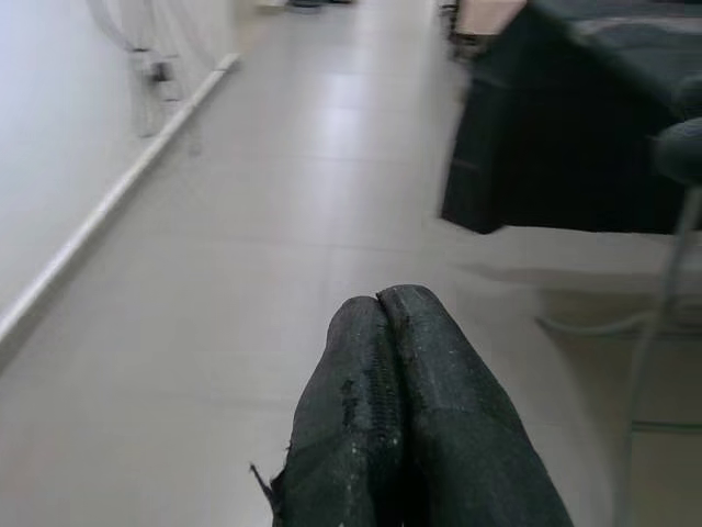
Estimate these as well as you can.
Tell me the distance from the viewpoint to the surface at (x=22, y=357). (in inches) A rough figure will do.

About 36 inches.

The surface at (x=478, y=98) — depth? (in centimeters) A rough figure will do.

About 88 centimeters.

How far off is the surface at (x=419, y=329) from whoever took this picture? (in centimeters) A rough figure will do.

About 8 centimeters.

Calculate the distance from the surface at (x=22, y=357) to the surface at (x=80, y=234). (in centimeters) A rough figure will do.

About 32 centimeters.

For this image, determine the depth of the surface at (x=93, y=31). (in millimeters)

About 1030 millimeters.

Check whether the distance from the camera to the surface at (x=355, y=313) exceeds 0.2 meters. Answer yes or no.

No.

